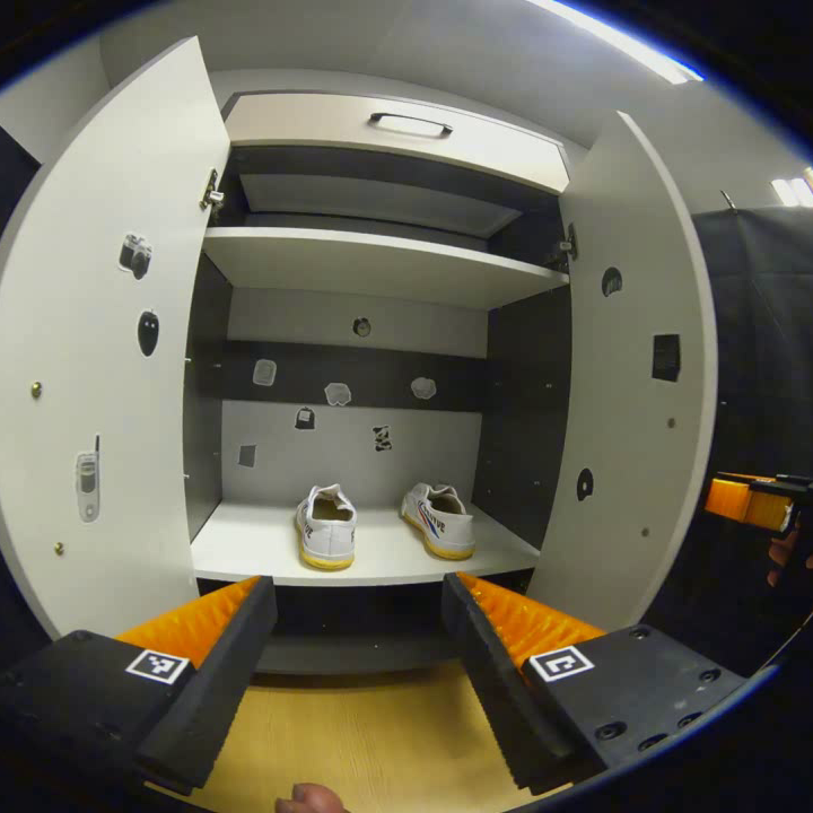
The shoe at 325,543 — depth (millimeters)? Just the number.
418
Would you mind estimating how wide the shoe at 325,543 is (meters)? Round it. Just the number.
0.07
